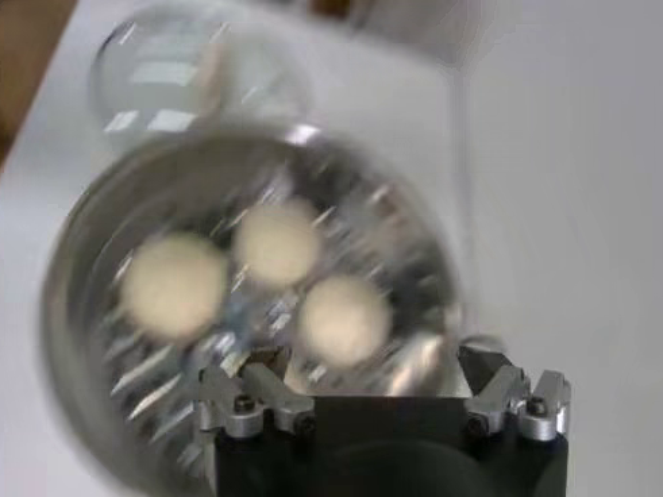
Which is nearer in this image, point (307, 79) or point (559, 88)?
point (559, 88)

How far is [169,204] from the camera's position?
39.4 cm

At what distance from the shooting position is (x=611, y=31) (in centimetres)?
47.5

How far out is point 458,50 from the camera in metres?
0.834

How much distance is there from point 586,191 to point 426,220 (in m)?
0.222

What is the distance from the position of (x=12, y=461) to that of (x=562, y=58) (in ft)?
2.418

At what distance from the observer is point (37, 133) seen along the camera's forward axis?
542 mm

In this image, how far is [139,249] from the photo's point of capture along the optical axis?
338mm

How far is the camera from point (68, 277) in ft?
0.969

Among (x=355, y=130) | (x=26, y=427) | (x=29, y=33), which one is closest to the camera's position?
(x=26, y=427)

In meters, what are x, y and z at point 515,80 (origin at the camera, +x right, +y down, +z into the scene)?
(0.271, -0.248, 0.637)

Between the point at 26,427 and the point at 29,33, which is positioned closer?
the point at 26,427

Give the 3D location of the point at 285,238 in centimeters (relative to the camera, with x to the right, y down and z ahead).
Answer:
(-3.7, -0.8, 36.5)

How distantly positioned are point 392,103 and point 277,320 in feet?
1.569

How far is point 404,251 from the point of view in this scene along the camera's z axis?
39.0 cm

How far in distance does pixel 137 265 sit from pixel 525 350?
42.5cm

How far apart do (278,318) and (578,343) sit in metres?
0.305

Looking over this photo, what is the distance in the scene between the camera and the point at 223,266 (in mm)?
353

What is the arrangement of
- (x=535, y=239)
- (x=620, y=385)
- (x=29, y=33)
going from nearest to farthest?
(x=620, y=385) → (x=535, y=239) → (x=29, y=33)

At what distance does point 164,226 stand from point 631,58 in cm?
49.2

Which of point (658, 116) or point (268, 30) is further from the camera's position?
point (268, 30)

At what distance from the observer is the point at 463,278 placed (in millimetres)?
629

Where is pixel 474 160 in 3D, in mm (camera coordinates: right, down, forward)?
(231, -142, 701)
